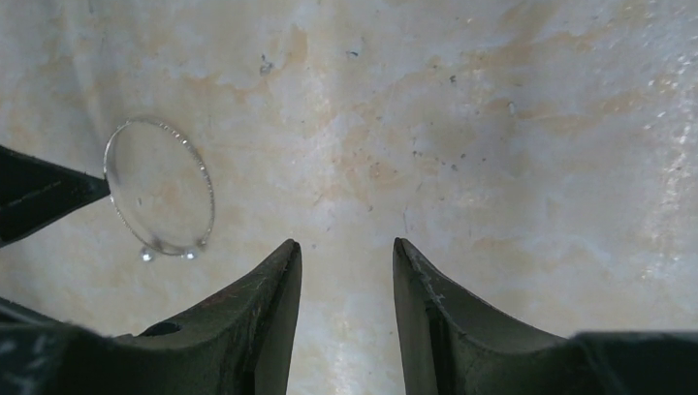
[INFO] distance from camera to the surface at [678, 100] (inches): 6.3
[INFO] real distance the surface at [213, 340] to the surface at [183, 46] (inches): 9.9
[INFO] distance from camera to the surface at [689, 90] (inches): 6.2
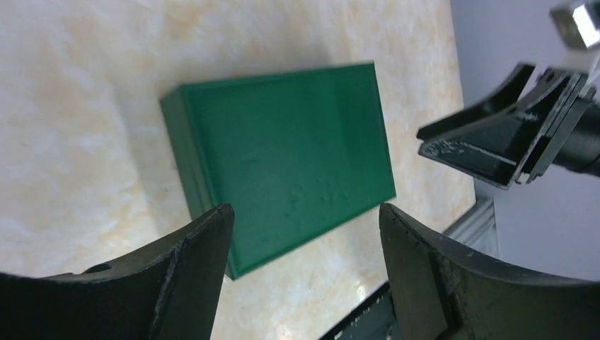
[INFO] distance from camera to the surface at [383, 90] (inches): 19.9
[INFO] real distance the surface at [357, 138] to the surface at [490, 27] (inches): 20.2
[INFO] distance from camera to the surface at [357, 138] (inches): 13.6
